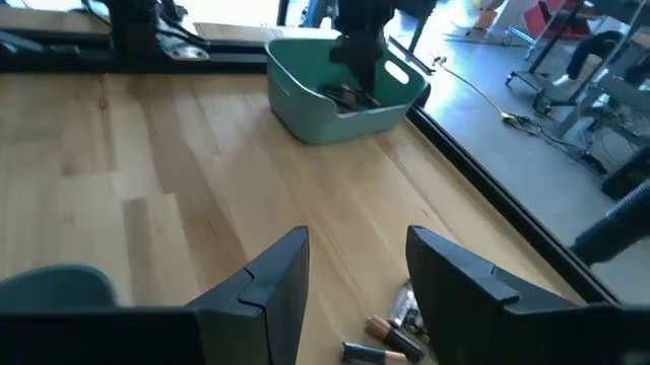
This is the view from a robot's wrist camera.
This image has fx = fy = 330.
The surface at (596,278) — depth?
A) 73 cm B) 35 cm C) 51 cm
B
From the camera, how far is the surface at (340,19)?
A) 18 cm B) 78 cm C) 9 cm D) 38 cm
D
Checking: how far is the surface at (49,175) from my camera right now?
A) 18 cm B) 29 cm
B
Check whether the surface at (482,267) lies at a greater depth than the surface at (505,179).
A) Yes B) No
B
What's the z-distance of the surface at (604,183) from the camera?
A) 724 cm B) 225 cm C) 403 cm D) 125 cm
B
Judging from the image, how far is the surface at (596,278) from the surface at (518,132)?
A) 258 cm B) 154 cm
A
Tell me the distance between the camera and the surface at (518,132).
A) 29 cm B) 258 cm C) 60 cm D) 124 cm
B
